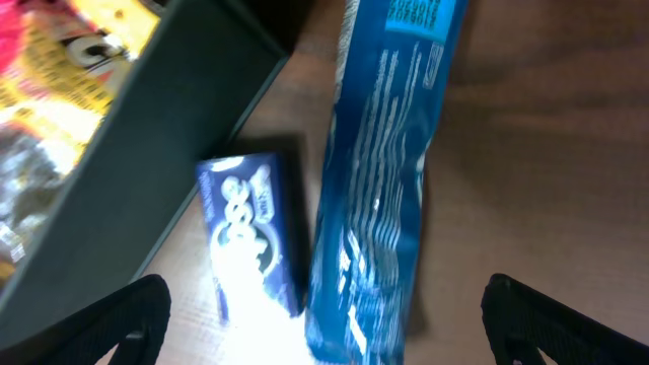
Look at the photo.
Q1. From the camera's view, to catch the purple snack bar before it topples sideways into the blue packet @ <400, 33>, put the support on its left or right side?
a: left
b: right
A1. b: right

Q2. A list of the two items meant to run from right to left was accidentally written left to right. Which item heads that mistaken list, the purple snack bar or the blue packet @ <400, 33>?
a: the blue packet
b: the purple snack bar
A2. b: the purple snack bar

